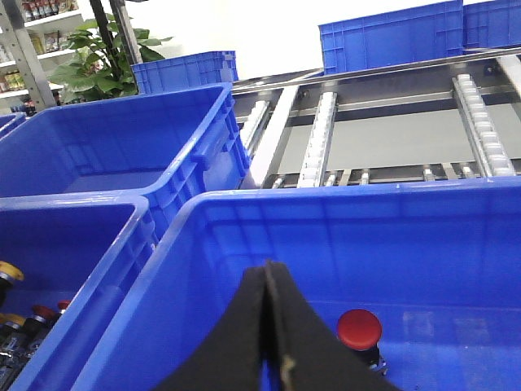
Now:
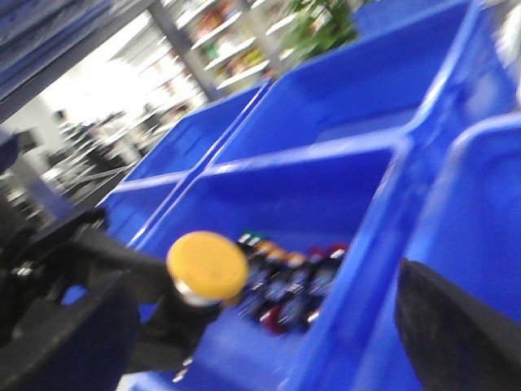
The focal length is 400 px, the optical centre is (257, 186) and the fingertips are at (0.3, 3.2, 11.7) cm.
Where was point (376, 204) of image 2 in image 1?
[105, 260]
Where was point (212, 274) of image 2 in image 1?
out of view
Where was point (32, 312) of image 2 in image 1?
out of view
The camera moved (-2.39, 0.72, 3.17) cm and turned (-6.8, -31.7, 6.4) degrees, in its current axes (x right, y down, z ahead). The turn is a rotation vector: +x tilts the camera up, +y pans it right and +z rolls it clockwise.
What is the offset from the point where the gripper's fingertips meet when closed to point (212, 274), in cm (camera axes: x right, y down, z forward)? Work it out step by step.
In image 1: out of view, so can't triangulate
Depth ≈ 18.6 cm
Right of the camera = (x - centre x) × depth / focal length = (212 - 257) × 18.6 / 400 = -2.1 cm
Down from the camera = (y - centre y) × depth / focal length = (274 - 186) × 18.6 / 400 = 4.1 cm
Offset = (right, down, depth) - fingertips = (-2.1, 4.1, 18.6) - (0.3, 3.2, 11.7) = (-2.4, 0.9, 6.9) cm
Between the fingers? no
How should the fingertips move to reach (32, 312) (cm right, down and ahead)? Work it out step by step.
In image 1: out of view, so can't triangulate
Depth ≈ 19.1 cm
Right of the camera = (x - centre x) × depth / focal length = (32 - 257) × 19.1 / 400 = -10.7 cm
Down from the camera = (y - centre y) × depth / focal length = (312 - 186) × 19.1 / 400 = 6.0 cm
Offset = (right, down, depth) - fingertips = (-10.7, 6.0, 19.1) - (0.3, 3.2, 11.7) = (-11.0, 2.8, 7.4) cm
Between the fingers? no
